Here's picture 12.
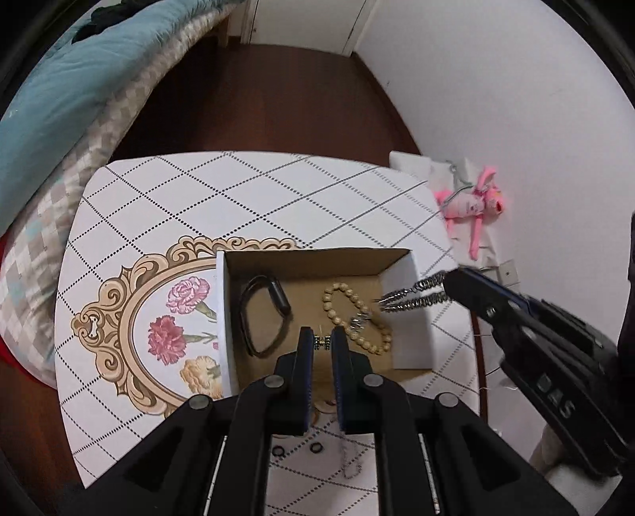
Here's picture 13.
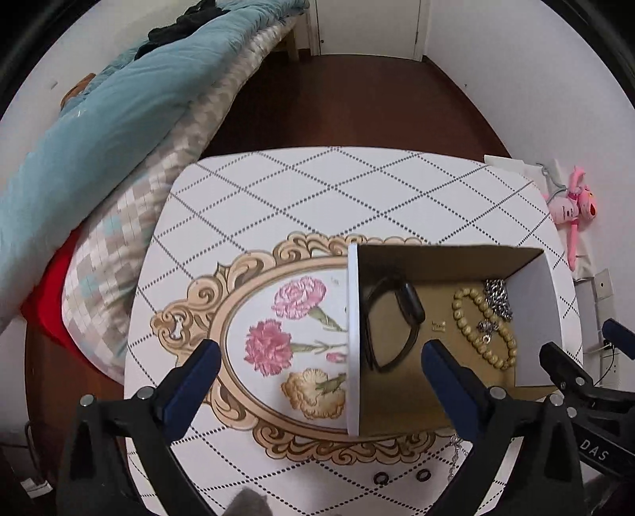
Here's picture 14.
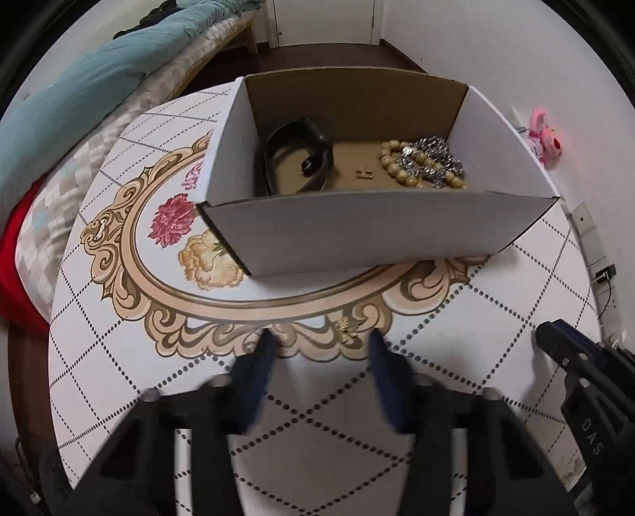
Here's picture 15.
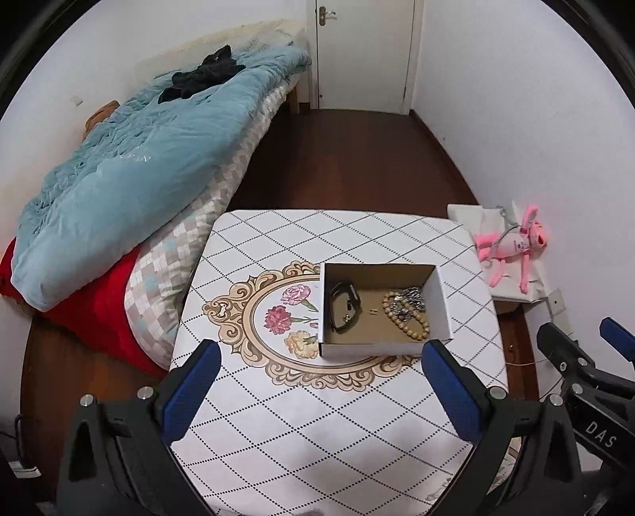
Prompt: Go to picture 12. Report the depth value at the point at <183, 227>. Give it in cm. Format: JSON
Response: {"estimate_cm": 24.0}

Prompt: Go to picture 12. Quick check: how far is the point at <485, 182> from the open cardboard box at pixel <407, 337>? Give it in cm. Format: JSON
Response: {"estimate_cm": 71.4}

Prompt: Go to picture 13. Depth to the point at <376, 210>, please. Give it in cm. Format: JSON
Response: {"estimate_cm": 24.4}

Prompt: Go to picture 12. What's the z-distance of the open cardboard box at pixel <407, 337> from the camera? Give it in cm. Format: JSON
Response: {"estimate_cm": 22.9}

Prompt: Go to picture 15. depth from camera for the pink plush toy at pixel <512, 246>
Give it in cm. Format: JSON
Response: {"estimate_cm": 67.5}

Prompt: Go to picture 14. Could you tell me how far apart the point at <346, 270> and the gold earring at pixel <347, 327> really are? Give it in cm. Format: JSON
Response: {"estimate_cm": 3.4}

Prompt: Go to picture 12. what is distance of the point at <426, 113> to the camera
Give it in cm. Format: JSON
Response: {"estimate_cm": 91.4}

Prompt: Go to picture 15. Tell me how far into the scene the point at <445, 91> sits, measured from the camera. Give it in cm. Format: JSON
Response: {"estimate_cm": 115.8}

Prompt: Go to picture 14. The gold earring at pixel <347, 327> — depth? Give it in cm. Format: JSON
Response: {"estimate_cm": 12.9}

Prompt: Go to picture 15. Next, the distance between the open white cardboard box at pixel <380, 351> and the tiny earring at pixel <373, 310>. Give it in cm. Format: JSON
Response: {"estimate_cm": 7.9}

